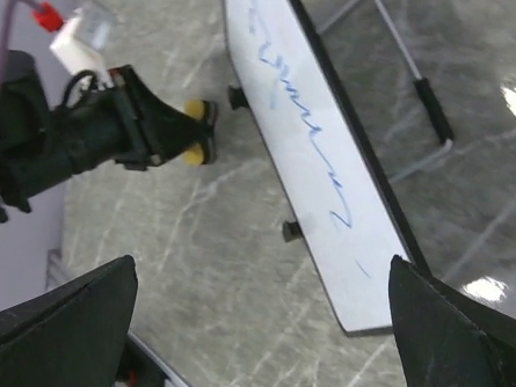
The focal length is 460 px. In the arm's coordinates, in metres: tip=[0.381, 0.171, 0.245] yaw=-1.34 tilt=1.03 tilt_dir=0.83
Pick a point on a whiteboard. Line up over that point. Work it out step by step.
Whiteboard: at (339, 191)
Going straight down, the gripper lands at: (390, 238)
Gap right in the image ≈ -0.050 m
Gap up in the image ≈ 0.019 m
Image right, in the arm's axes = (cos(yaw), sin(yaw)) = (cos(-1.34), sin(-1.34)) = (0.229, -0.973)
Image up, in the arm's axes = (-sin(yaw), cos(yaw)) = (0.973, 0.229)
Move = gap right · image right + gap up · image up = -0.050 · (0.229, -0.973) + 0.019 · (0.973, 0.229) = (0.007, 0.053) m
Goal = tip + move = (0.381, 0.171) + (0.007, 0.053) = (0.388, 0.224) m
Distance to move = √(0.007² + 0.053²) = 0.053 m
Already lined up (within 0.02 m)? 0.053 ≥ 0.02, so no
